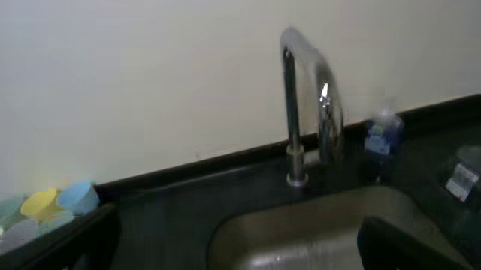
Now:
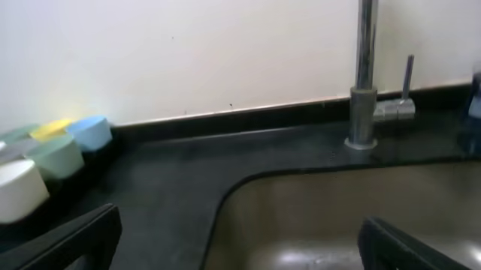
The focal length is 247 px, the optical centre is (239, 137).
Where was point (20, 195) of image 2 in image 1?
out of view
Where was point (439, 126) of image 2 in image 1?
[345, 157]
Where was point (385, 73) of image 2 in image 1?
[309, 120]
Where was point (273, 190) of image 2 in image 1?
[242, 226]
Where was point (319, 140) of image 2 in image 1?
[268, 178]
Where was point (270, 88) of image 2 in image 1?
[226, 140]
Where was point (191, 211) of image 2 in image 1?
[189, 258]
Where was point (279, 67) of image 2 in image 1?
[232, 126]
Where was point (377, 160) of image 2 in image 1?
[307, 195]
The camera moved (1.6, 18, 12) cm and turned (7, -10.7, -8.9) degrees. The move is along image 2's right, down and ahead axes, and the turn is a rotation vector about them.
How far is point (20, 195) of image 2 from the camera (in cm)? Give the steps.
In image 1: out of view, so can't triangulate
Depth by eye ~ 34.0 cm
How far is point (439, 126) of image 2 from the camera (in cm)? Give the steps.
In image 1: (345, 157)
Lens distortion: small
With the camera's turn undone = (345, 157) rotated by (-7, 10.7, 8.9) degrees = (401, 214)
Parallax in y = 214 - 126 = 88 px
Pixels from centre = 214 - 137 = 77 px
Depth = (focal length * move down - pixels from centre * move ahead) / parallax = (247 * 18 - 77 * 12) / 88 = (4446 - 924) / 88 = 3522 / 88 = 40.0 cm
